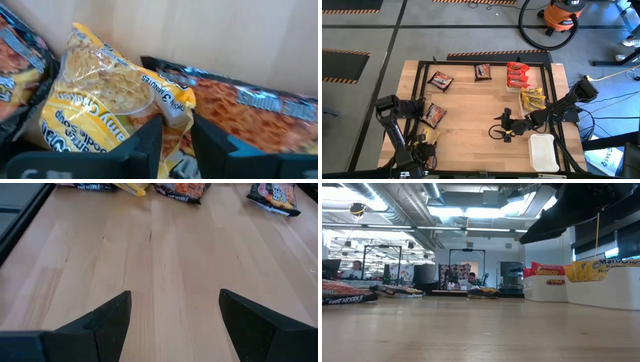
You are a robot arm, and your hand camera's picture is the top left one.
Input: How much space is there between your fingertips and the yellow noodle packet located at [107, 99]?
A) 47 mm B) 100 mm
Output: A
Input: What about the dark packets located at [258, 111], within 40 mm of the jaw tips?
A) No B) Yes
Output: A
